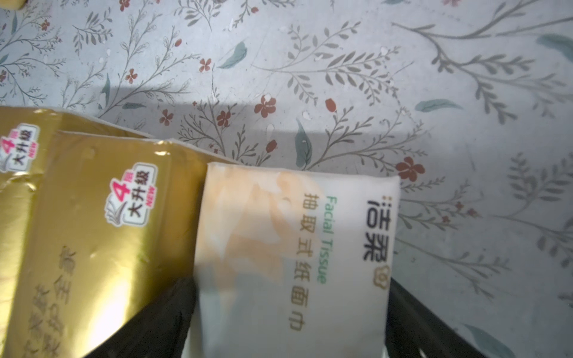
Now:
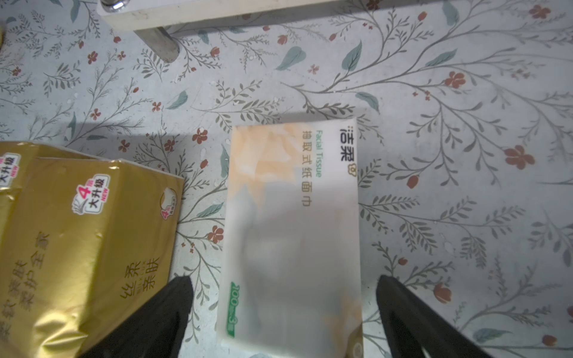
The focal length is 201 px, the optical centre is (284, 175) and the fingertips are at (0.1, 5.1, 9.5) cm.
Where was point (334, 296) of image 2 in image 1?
out of view
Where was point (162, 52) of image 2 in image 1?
out of view
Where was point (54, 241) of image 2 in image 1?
[82, 263]
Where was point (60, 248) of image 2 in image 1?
[91, 275]
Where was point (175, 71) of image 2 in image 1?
[229, 14]
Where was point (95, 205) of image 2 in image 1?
[138, 212]
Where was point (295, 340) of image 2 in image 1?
out of view
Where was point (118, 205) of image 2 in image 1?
[169, 213]
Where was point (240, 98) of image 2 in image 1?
[325, 50]
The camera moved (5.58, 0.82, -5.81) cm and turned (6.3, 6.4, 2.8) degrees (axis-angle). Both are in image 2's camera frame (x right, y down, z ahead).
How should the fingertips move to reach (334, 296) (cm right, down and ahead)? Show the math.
Match in image 1: out of view, so can't triangulate
Depth by eye ≈ 11.5 cm
Right of the camera ≈ 2.9 cm
Down from the camera ≈ 6.5 cm
From the fingertips = (right, down, depth) − fingertips = (2.9, 6.5, 11.5) − (0.1, 5.1, 9.5) = (2.8, 1.4, 2.0) cm
Between the fingers? no
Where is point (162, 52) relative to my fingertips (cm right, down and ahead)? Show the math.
Match in image 1: out of view, so can't triangulate
Depth by eye ≈ 22.5 cm
Right of the camera ≈ -13.7 cm
Down from the camera ≈ -12.9 cm
From the fingertips = (right, down, depth) − fingertips = (-13.7, -12.9, 22.5) − (0.1, 5.1, 9.5) = (-13.8, -18.0, 13.0) cm
Between the fingers? no
